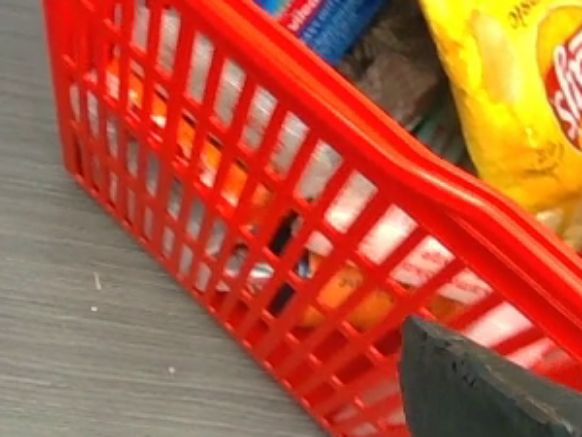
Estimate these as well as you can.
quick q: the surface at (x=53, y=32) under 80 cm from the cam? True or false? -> True.
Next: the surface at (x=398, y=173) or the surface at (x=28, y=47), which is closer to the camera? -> surface at (x=398, y=173)
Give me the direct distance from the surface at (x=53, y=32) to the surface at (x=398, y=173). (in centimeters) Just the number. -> 20.4
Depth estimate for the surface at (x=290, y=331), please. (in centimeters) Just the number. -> 36.2
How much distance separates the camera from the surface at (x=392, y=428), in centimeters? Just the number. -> 36.5
